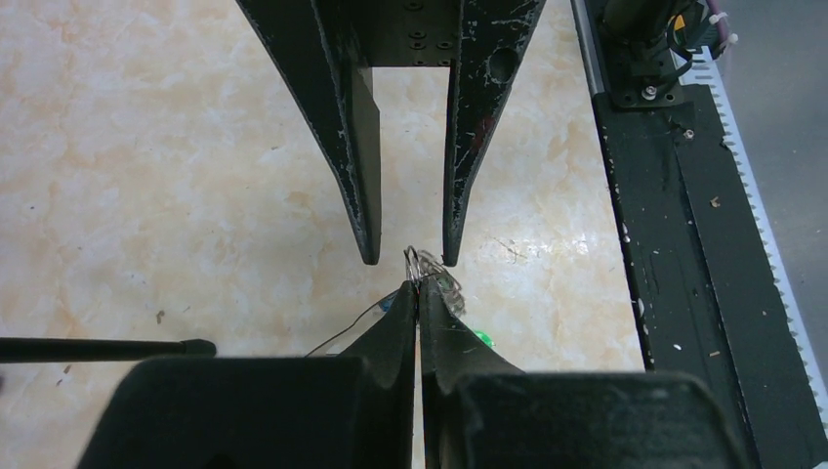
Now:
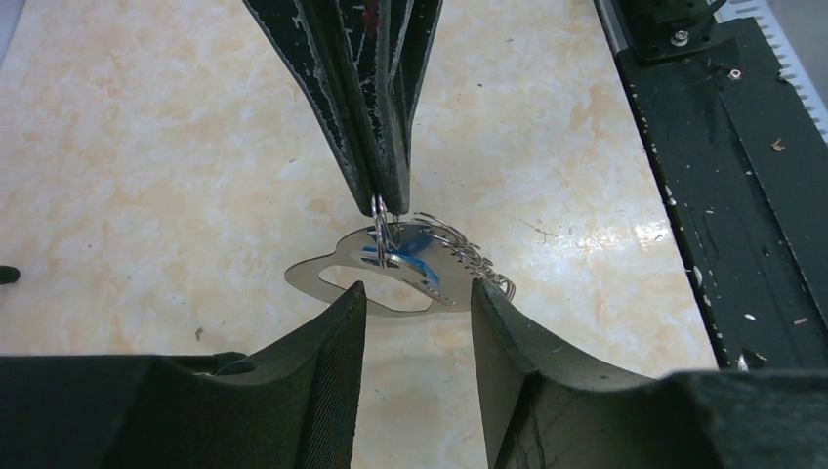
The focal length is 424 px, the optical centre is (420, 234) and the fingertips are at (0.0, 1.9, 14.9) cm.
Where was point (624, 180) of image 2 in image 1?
[589, 213]
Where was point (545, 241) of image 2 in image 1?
[515, 262]
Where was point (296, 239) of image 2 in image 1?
[273, 230]
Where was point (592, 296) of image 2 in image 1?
[551, 316]
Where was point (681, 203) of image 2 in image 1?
[634, 241]
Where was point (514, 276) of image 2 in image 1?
[485, 291]
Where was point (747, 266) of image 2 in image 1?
[680, 303]
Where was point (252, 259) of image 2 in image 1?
[224, 245]
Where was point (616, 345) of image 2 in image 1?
[567, 361]
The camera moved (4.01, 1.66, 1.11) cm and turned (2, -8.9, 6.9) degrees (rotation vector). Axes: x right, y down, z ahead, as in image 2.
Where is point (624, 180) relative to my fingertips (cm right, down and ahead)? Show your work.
Same point in image 1: (589, 213)
Lens distortion: small
With the camera's turn undone = (589, 213) rotated by (-2, 8.9, -6.9) degrees = (667, 201)
Parallax in x = 667 − 624 = 43 px
Pixels from centre = 667 − 420 = 247 px
Depth = (focal length × move right − pixels from centre × move ahead) ÷ parallax = (424 × 4.01 − 247 × 1.11) ÷ 43 = (1700.24 − 274.17) ÷ 43 = 1426.07 ÷ 43 = 33.2 cm
Right of the camera ≈ 16.2 cm
Down from the camera ≈ -4.3 cm
From the fingertips = (right, down, depth) − fingertips = (16.2, -4.3, 33.2) − (0.0, 1.9, 14.9) = (16.2, -6.2, 18.3) cm
Between the fingers? no
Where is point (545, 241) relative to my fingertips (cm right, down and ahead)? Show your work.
Same point in image 1: (515, 262)
Lens distortion: small
With the camera's turn undone = (515, 262) rotated by (-2, 8.9, -6.9) degrees = (591, 262)
Parallax in x = 591 − 545 = 46 px
Pixels from centre = 591 − 420 = 171 px
Depth = (focal length × move right − pixels from centre × move ahead) ÷ parallax = (424 × 4.01 − 171 × 1.11) ÷ 46 = (1700.24 − 189.81) ÷ 46 = 1510.43 ÷ 46 = 32.8 cm
Right of the camera = (x − centre x) × depth ÷ focal length = (545 − 420) × 32.8 ÷ 424 = 9.7 cm
Down from the camera = (y − centre y) × depth ÷ focal length = (241 − 234) × 32.8 ÷ 424 = 0.5 cm
From the fingertips = (right, down, depth) − fingertips = (9.7, 0.5, 32.8) − (0.0, 1.9, 14.9) = (9.7, -1.4, 17.9) cm
Between the fingers? no
